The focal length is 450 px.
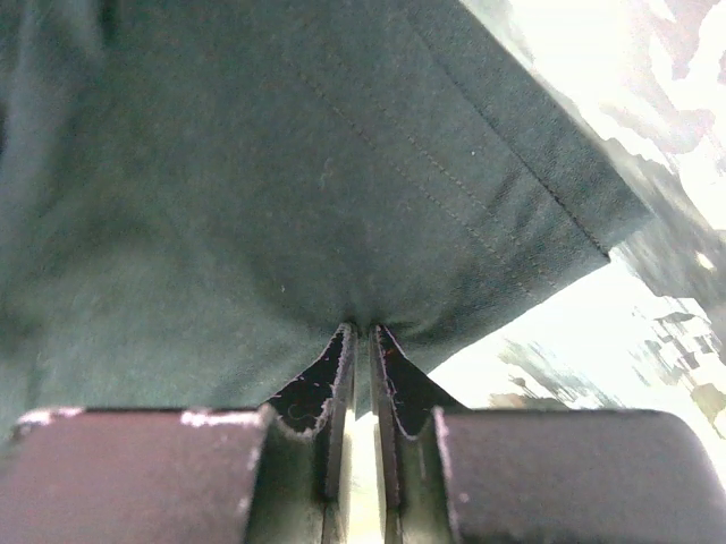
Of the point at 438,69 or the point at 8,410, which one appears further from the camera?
the point at 8,410

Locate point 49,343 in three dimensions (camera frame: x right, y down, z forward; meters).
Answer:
(-0.115, 0.024, 0.158)

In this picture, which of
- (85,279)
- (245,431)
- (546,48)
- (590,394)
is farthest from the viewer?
(590,394)

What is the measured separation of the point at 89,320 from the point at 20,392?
0.154 feet

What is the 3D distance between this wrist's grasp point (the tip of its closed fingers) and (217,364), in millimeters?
57

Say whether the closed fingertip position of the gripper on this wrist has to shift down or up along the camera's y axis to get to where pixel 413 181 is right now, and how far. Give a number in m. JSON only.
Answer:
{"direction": "up", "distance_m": 0.046}

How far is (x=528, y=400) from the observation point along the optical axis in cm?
19.4

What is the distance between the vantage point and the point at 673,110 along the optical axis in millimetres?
115

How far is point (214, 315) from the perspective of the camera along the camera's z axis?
153 mm

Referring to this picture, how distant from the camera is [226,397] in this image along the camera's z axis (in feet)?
0.561

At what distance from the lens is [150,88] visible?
0.371ft

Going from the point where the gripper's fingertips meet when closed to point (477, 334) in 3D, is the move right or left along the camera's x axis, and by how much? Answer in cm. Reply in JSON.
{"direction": "right", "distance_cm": 4.0}

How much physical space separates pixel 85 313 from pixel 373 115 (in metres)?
0.119

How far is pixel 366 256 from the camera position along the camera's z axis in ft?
0.450

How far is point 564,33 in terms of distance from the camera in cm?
10.1

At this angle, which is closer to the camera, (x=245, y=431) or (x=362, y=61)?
(x=245, y=431)

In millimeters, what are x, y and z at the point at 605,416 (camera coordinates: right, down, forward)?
(18, 11, 34)

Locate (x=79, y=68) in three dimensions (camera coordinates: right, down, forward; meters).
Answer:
(-0.072, -0.052, 0.109)

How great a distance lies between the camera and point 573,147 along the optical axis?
11.9cm

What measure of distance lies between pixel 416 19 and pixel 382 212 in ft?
0.164

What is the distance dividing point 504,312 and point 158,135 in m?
0.118

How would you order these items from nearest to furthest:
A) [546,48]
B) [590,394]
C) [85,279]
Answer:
[546,48] < [85,279] < [590,394]

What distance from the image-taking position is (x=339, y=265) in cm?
14.0

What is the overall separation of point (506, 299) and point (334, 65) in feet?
0.287

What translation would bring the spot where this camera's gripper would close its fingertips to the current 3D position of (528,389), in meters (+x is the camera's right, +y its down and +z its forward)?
(0.070, 0.029, 0.040)

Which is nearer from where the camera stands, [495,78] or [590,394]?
[495,78]
